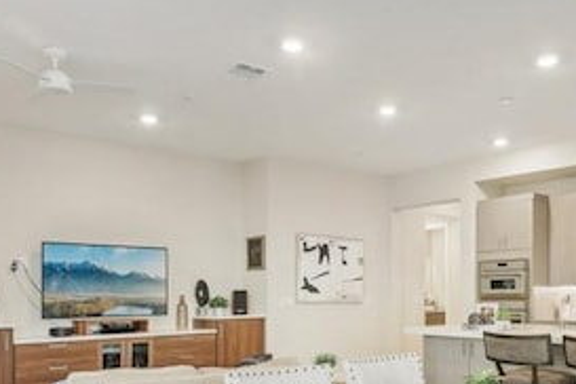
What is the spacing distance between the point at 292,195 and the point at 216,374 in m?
4.35

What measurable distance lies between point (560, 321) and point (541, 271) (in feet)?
2.09

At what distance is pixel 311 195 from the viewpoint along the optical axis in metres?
8.23

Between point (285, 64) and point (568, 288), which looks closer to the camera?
point (285, 64)

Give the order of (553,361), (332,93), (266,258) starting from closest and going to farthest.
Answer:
1. (553,361)
2. (332,93)
3. (266,258)

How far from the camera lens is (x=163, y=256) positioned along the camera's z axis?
7.53 metres

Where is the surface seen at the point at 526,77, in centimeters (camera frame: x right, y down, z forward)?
(184, -87, 494)

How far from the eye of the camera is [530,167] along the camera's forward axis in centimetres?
722

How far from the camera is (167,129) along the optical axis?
680 centimetres

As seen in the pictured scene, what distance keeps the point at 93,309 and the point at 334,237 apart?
3.09 metres

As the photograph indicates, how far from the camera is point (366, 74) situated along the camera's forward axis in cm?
500

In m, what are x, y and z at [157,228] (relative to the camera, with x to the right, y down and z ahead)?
(-1.50, 0.46, 7.62)

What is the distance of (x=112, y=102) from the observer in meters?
5.90

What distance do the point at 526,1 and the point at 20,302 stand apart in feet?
17.9

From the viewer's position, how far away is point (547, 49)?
14.4 feet

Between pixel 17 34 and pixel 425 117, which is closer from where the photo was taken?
pixel 17 34

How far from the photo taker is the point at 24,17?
13.7 feet

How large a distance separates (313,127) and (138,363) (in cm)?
305

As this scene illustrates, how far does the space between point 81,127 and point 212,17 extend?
316cm

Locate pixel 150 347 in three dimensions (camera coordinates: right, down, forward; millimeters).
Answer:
(-1444, 1660, 6749)

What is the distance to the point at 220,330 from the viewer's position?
24.1 feet

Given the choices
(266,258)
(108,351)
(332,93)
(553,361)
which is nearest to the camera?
(553,361)

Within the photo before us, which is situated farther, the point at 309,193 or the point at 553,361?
the point at 309,193
